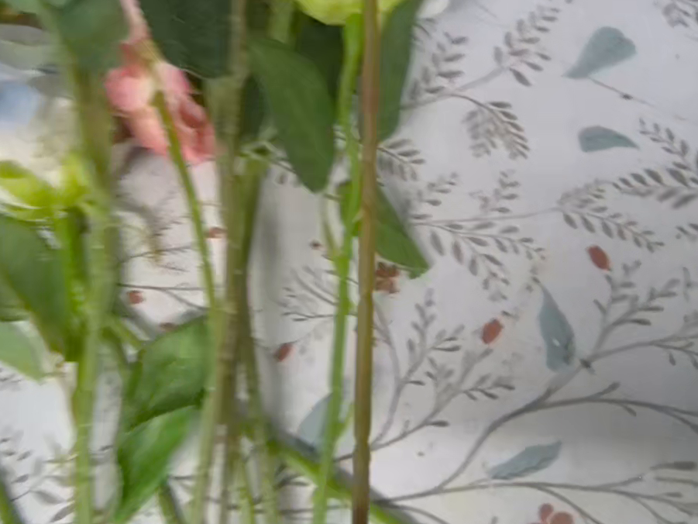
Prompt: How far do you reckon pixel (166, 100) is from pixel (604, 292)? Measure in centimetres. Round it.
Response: 19 centimeters.

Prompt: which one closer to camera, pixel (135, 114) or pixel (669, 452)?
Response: Pixel (669, 452).

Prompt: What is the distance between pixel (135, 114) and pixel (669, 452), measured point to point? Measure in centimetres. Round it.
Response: 24 centimeters.

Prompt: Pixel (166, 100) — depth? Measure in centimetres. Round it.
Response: 22 centimeters.

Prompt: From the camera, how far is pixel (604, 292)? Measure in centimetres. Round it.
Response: 20 centimeters.

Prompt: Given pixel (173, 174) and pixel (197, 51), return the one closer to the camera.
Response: Pixel (197, 51).

